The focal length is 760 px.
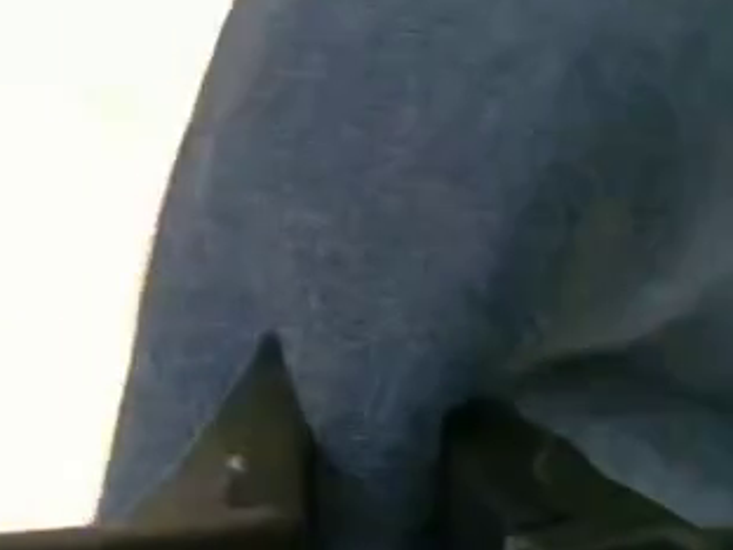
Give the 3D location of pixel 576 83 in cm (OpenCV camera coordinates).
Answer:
(2.5, -2.3, 9.4)

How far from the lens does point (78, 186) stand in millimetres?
221

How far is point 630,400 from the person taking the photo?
0.143 meters

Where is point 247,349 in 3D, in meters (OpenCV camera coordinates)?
(-0.014, 0.009, 0.090)

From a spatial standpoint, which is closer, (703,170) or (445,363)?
(445,363)

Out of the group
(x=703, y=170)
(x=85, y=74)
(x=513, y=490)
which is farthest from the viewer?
(x=85, y=74)

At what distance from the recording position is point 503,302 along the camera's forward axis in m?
0.083

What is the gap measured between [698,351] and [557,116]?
72 mm

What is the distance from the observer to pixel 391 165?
88 mm

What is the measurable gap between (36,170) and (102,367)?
2.51 inches

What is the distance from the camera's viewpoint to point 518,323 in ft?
0.279

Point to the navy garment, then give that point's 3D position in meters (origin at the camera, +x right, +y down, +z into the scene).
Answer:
[374,407], at (0.001, 0.013, 0.078)

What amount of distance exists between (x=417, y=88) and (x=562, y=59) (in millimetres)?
18

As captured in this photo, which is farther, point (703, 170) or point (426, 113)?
point (703, 170)

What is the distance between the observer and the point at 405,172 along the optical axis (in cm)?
8.7

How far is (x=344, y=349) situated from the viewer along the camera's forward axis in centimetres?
8.1

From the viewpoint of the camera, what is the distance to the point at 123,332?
21.9 centimetres
